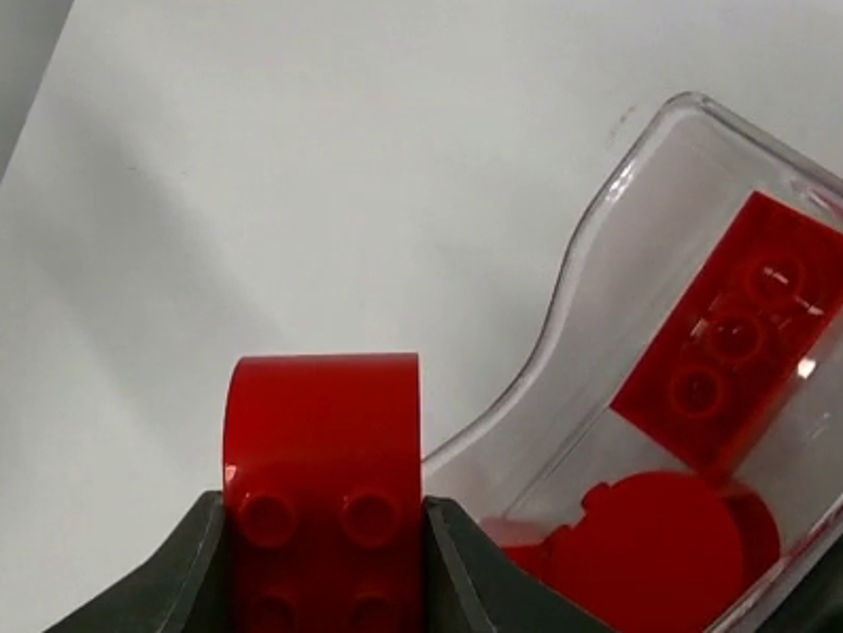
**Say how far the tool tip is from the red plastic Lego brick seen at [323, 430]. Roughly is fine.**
2 cm away.

